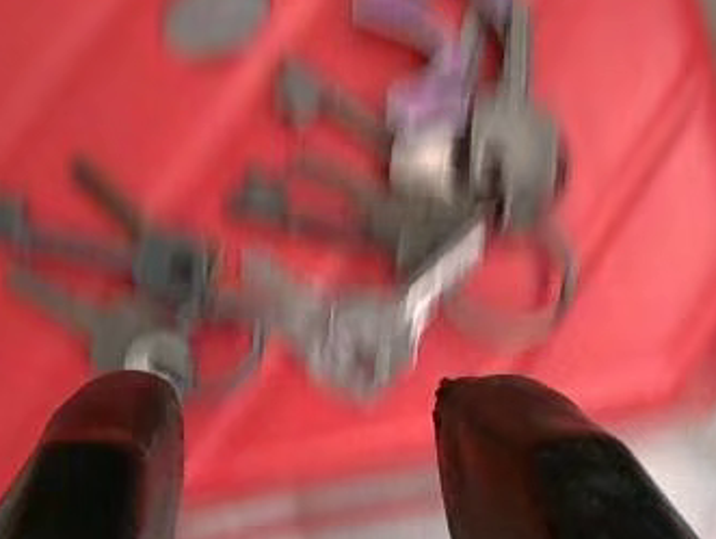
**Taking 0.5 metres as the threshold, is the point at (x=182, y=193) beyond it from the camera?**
no

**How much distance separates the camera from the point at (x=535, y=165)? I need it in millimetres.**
Roughly 242 millimetres.

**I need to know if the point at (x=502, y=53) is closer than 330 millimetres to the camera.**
yes

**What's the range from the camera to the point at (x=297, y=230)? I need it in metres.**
0.242 metres from the camera.

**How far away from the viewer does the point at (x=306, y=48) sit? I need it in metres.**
Roughly 0.253 metres.

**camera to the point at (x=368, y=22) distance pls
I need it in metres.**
Close to 0.252 metres.

